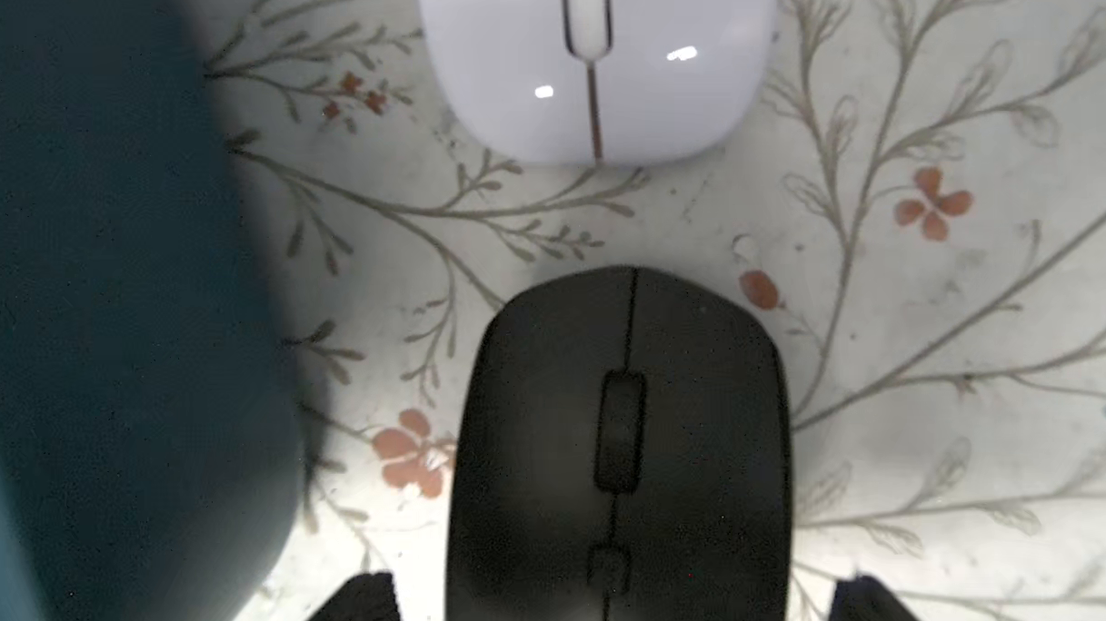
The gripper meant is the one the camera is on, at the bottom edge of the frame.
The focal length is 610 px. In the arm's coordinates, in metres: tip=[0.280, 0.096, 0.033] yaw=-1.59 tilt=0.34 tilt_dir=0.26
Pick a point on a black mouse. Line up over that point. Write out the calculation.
Black mouse: pixel (618, 526)
Where the gripper would land: (627, 593)
Offset right in the image ≈ -0.001 m
Offset up in the image ≈ 0.010 m
Image right, in the arm's axes = (cos(yaw), sin(yaw)) = (cos(-1.59), sin(-1.59)) = (-0.019, -1.000)
Image up, in the arm's axes = (-sin(yaw), cos(yaw)) = (1.000, -0.019)
Move = offset right × image right + offset up × image up = -0.001 × (-0.019, -1.000) + 0.010 × (1.000, -0.019) = (0.010, 0.001) m
Target = tip + move = (0.280, 0.096) + (0.010, 0.001) = (0.290, 0.097) m
Distance to move = √(0.010² + 0.001²) = 0.010 m
Lined up before the move (within 0.02 m)? 0.010 < 0.02, so yes
